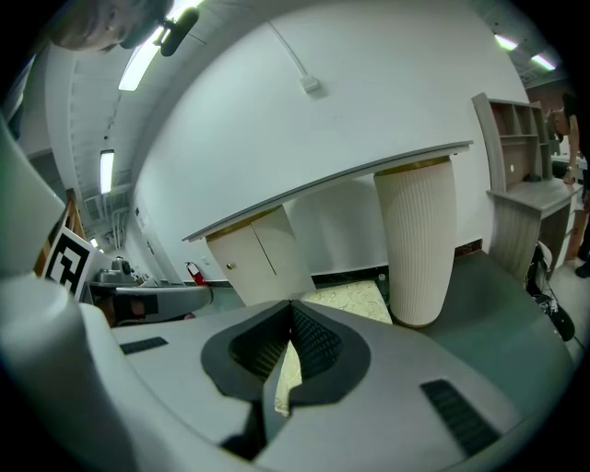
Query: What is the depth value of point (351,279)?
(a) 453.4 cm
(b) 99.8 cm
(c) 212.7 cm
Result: b
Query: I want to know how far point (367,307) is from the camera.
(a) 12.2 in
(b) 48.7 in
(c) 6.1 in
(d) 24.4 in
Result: a
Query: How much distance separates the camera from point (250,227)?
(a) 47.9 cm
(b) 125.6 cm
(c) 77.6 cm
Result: a
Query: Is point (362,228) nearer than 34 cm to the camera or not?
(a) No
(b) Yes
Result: a
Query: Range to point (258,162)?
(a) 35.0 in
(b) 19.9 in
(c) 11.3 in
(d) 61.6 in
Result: a
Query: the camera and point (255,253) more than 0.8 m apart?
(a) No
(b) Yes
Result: a
